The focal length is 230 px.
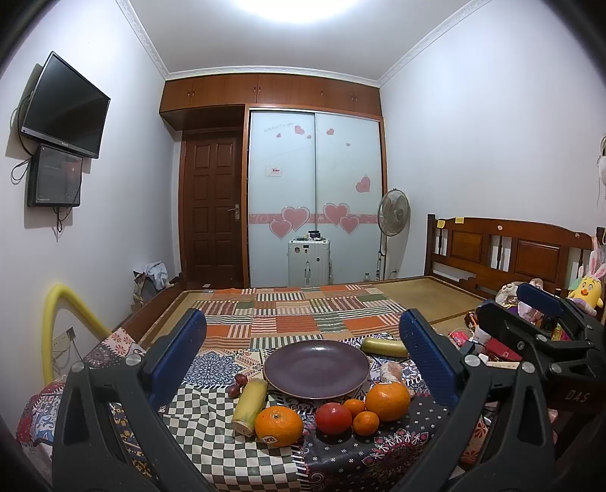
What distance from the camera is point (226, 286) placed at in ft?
9.097

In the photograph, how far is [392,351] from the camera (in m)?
0.423

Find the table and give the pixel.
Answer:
(212,435)

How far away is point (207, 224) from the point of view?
277.6cm

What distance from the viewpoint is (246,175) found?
2.199m

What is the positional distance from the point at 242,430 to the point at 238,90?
270.0cm

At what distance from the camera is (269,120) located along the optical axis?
219.3 cm

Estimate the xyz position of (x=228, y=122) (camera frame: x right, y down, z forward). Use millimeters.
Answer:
(-932, -1518, 2515)

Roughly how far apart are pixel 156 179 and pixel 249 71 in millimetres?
1581

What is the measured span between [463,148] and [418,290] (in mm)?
1072

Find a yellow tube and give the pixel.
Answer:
[49,328]

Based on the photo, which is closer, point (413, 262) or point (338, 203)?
point (413, 262)

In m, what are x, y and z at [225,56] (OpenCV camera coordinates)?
(-0.811, -1.958, 1.736)

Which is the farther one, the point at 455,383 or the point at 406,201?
the point at 406,201

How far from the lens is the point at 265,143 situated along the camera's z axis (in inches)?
87.50

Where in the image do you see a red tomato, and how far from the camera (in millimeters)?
(333, 418), 236 millimeters

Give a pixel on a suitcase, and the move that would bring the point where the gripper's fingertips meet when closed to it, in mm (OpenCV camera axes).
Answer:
(309, 261), offset (48, 117, 1892)

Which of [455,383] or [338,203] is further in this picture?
[338,203]

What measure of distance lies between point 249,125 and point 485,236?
2313 millimetres

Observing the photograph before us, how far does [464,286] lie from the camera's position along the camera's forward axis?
1.334 meters

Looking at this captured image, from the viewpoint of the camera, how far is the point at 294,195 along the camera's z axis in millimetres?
2333

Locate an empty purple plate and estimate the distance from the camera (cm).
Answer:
[316,369], 39.5 cm

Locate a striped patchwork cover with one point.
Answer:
(303, 314)
